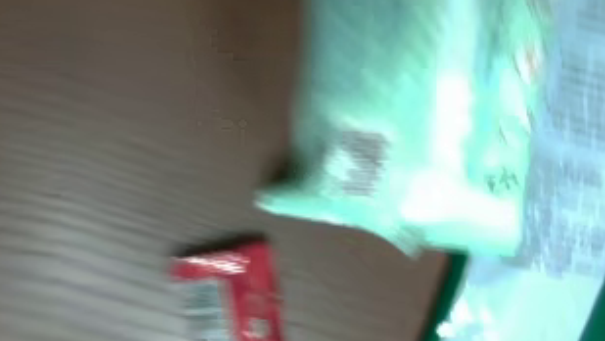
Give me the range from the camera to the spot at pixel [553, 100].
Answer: It's about 8.4 inches away.
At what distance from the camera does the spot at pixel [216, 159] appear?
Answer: The camera is 8.2 inches from the spot at pixel [216, 159].
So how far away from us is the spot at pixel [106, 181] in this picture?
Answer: Somewhere near 8.0 inches.
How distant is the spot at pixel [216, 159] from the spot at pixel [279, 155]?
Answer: Somewhere around 0.8 inches.
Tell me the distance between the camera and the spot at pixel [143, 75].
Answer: 7.8 inches or so.
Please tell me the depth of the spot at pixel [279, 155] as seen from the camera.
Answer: Roughly 8.2 inches from the viewpoint.
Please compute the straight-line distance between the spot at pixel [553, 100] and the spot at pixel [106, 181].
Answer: roughly 5.9 inches
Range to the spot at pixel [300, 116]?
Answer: It's about 8.2 inches away.
